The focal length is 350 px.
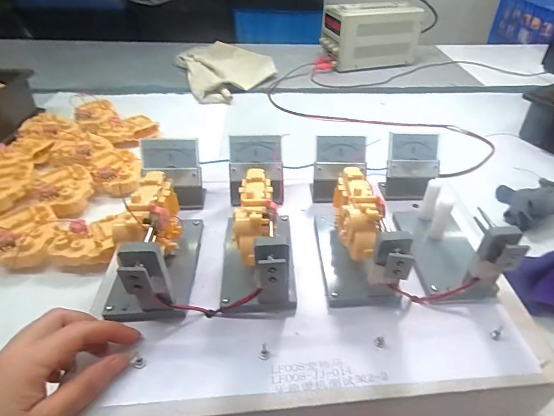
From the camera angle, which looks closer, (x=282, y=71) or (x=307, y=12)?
(x=282, y=71)

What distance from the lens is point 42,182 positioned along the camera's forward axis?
1.736ft

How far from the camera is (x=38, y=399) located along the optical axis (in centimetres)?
24.9

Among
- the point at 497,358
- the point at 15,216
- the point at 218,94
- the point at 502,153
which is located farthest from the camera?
the point at 218,94

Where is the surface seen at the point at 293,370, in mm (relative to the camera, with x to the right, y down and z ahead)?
(13, 129, 280)

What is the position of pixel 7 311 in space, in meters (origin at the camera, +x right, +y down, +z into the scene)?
(-0.298, 0.115, 0.421)

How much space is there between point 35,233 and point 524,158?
781 millimetres

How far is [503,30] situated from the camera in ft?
5.237

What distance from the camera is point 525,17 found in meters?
1.469

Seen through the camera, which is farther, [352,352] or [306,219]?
[306,219]

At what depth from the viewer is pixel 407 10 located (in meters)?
0.941

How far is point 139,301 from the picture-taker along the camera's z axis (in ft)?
1.014

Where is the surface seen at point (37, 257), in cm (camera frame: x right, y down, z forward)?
(-28.3, 5.8, 44.7)

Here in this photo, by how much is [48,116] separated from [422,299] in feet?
2.307

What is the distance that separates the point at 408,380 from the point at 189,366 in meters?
0.173

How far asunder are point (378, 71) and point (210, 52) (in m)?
0.512

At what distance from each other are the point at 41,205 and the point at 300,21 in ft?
6.236

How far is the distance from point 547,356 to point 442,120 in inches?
23.53

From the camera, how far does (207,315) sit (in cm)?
31.9

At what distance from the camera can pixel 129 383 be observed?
0.903 feet

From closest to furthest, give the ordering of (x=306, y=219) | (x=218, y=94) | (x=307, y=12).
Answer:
(x=306, y=219), (x=218, y=94), (x=307, y=12)

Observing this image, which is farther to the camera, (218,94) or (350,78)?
(350,78)

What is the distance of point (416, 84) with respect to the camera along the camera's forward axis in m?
0.935
